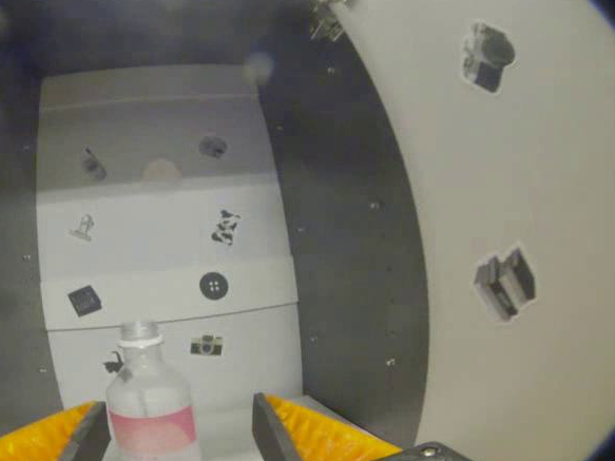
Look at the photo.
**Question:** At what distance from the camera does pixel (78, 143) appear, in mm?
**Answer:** Approx. 391 mm.

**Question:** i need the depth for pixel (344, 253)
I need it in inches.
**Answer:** Approx. 14.5 in.

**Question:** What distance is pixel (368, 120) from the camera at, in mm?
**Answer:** Approx. 291 mm.

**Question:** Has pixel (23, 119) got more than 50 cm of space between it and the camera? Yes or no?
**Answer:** No.

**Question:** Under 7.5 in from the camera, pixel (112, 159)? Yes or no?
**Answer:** No.

